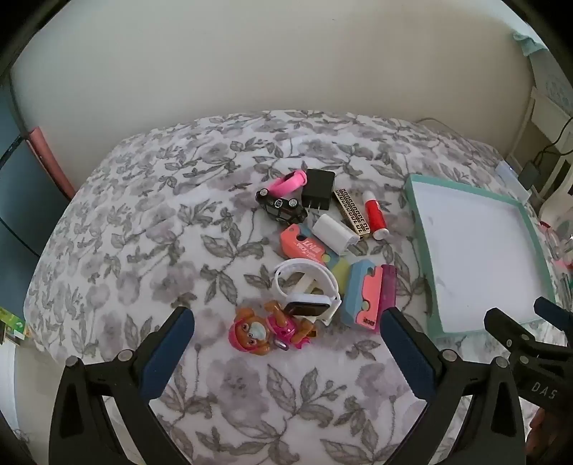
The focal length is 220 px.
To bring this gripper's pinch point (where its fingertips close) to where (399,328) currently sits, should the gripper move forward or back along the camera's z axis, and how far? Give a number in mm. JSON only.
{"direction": "back", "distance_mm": 46}

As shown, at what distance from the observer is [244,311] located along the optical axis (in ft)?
0.67

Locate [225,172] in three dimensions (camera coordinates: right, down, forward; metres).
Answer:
(-0.106, -0.131, 0.365)

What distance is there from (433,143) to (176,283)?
564 millimetres

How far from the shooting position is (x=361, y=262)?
0.22m

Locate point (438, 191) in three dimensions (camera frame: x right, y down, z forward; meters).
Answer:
(0.249, -0.089, 0.289)

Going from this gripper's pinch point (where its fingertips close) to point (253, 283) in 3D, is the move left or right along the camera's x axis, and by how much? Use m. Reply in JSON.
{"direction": "left", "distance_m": 0.036}

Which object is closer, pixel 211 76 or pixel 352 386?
pixel 352 386

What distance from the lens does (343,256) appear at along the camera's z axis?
255mm

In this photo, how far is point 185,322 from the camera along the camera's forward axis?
0.09 m

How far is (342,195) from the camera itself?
0.948 feet

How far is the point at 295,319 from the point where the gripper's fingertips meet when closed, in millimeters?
74

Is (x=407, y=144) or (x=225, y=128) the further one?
(x=225, y=128)

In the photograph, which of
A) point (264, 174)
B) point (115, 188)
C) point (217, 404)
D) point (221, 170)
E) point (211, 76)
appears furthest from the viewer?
point (211, 76)

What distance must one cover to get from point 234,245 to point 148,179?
29.5 cm

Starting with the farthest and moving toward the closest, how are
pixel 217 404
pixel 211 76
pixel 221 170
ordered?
pixel 211 76 > pixel 221 170 > pixel 217 404

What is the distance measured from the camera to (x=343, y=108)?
47.5 centimetres

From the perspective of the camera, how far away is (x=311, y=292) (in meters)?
0.21

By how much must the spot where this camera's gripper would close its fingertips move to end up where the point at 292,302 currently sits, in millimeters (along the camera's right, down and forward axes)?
(6, 10, 41)

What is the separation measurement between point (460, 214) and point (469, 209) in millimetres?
34

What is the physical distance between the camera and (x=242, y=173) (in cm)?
33.6

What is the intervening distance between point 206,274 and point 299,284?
0.398 feet

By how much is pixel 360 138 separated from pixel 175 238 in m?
0.38

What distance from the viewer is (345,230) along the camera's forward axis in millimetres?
228

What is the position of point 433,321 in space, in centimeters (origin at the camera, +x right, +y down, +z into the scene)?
(15.4, 7.8, 18.2)

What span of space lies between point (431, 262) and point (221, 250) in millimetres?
253

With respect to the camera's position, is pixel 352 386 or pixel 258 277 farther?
pixel 258 277
